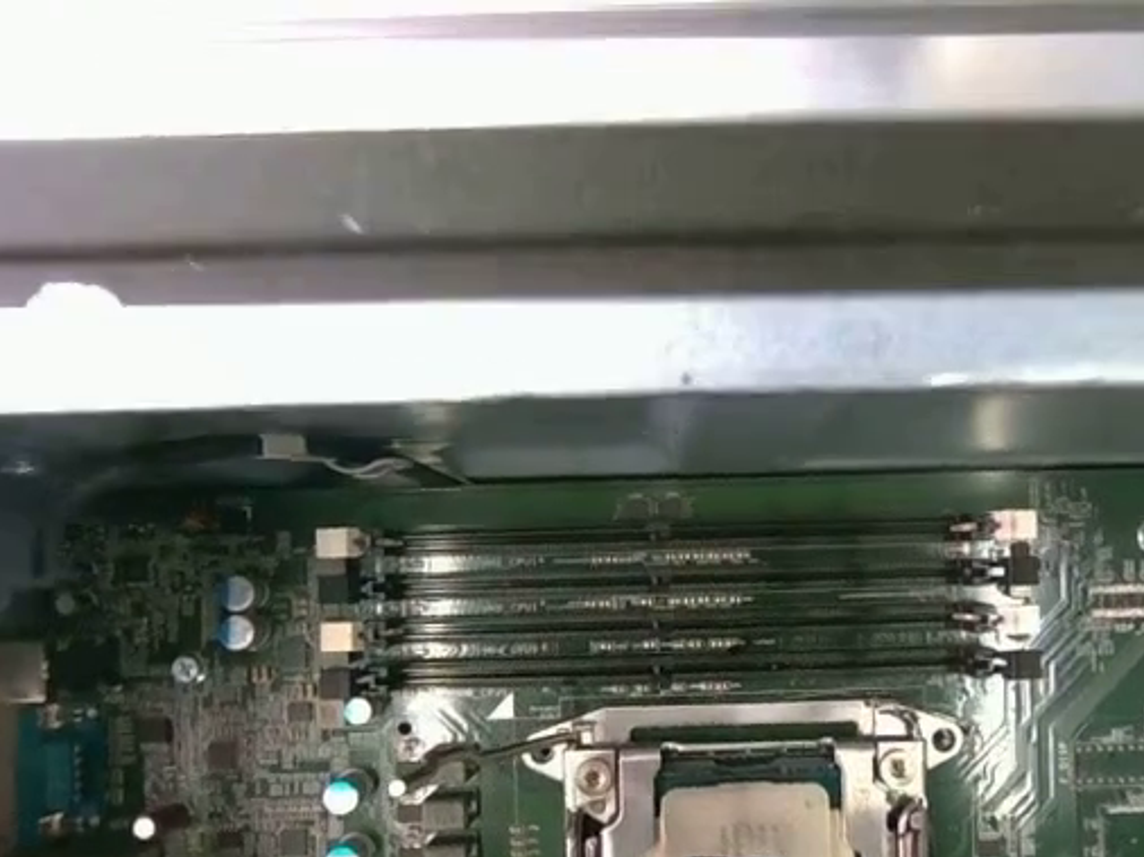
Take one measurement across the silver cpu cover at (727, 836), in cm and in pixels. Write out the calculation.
Physical span: about 8.2 cm
Edges: (568, 831), (925, 844)
Apparent span = sqrt((925 - 568)^2 + (844 - 831)^2) = 357 px
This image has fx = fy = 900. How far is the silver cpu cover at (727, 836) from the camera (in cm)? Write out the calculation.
Distance from the camera = focal length * physical span / apparent span = 900 * 8.2 / 357 = 20.7 cm
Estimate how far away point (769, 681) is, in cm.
20.9
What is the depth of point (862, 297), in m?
0.062
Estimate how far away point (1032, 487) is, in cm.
21.2
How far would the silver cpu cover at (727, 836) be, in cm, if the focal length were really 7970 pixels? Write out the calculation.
Distance from the camera = focal length * physical span / apparent span = 7970 * 8.2 / 357 = 183.1 cm
